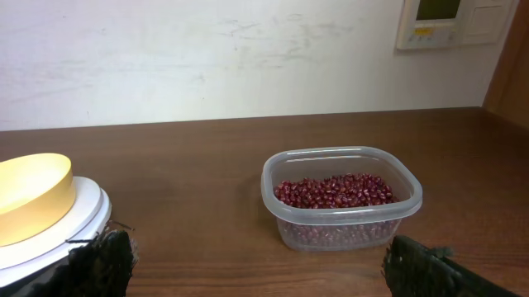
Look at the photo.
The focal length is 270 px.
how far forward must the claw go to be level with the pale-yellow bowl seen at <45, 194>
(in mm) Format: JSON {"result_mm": 147}
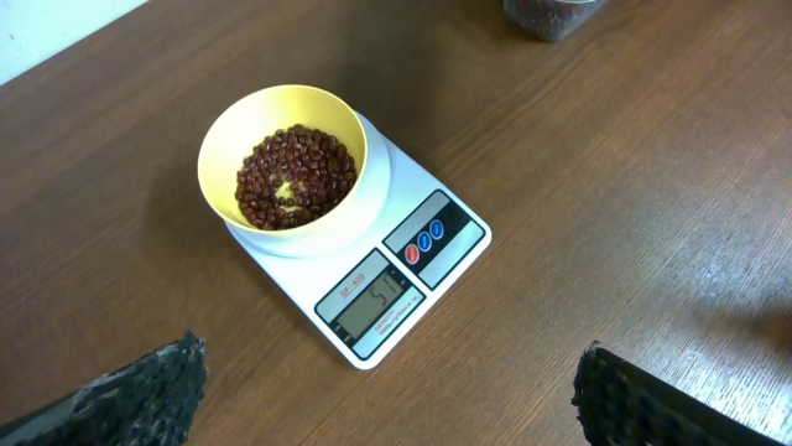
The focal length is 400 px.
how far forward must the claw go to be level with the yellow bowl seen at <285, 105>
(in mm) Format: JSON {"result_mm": 254}
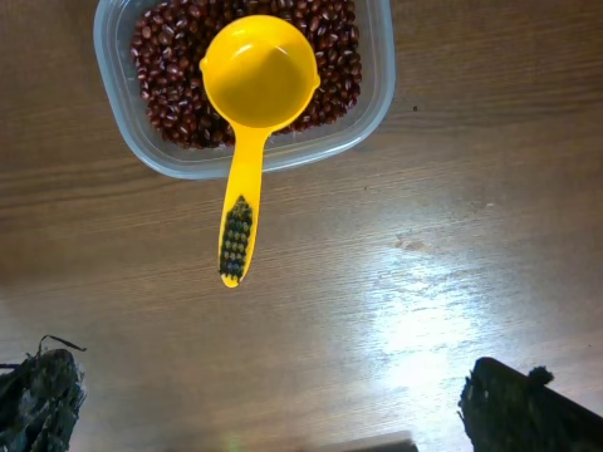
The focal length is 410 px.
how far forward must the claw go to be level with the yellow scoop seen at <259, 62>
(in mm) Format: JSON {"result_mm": 183}
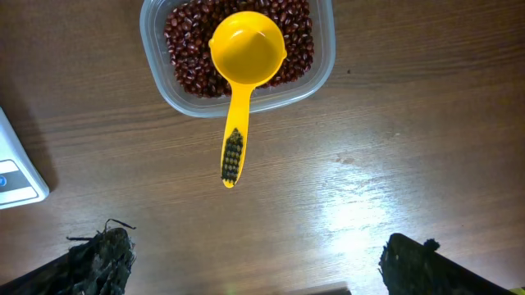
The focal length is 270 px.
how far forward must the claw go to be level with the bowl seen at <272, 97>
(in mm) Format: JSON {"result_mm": 178}
